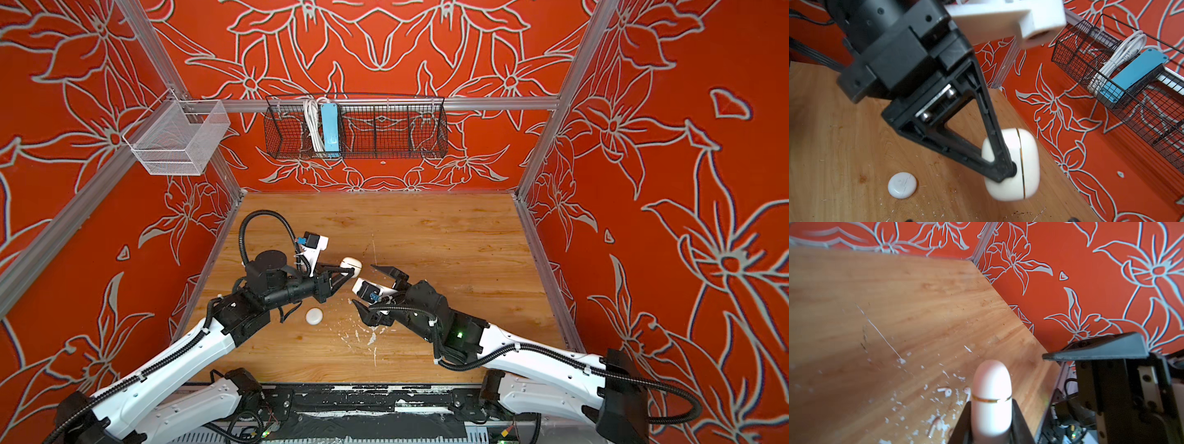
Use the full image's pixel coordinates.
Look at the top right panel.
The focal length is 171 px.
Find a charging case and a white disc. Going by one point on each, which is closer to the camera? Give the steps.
Charging case: at (1028, 165), depth ≈ 13.0 cm
White disc: at (903, 185), depth ≈ 32.4 cm
Compare the depths: 13.0 < 32.4
Closer to the camera: charging case
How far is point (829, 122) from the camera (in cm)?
36.4
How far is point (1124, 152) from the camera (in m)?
0.53
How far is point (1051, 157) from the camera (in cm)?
67.3
